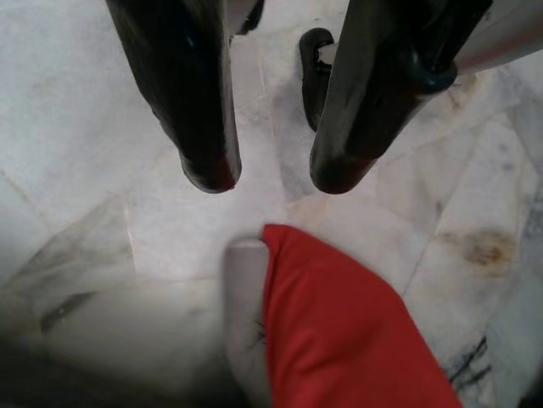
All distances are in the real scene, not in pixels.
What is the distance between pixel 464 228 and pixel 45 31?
83.9cm

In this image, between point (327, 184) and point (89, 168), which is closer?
point (327, 184)

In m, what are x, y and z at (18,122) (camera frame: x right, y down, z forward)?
(-0.406, -0.125, 0.552)

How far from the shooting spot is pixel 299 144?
2.100ft

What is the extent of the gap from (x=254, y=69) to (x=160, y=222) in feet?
1.047

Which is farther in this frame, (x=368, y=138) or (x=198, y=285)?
(x=198, y=285)

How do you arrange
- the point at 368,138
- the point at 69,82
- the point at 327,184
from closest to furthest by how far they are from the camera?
the point at 368,138 < the point at 327,184 < the point at 69,82

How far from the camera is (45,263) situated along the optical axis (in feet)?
1.955

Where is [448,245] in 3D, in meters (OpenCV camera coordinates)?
(0.365, 0.092, 0.706)

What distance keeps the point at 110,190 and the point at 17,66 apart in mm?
235

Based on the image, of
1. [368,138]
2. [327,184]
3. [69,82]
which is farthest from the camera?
[69,82]

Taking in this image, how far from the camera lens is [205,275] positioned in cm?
63.5

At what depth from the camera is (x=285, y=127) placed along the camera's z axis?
62.9cm

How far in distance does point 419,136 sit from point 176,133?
28.32 inches

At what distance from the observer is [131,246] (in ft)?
2.009

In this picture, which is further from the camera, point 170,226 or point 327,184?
point 170,226

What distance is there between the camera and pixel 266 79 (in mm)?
608

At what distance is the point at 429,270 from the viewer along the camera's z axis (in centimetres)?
71.1

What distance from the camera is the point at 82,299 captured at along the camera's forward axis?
619mm

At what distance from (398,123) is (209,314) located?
64.2 centimetres

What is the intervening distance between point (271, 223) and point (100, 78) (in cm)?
38.4

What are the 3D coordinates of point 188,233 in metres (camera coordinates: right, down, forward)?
(-0.151, 0.060, 0.630)

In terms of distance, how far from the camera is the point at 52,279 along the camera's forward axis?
1.977 ft
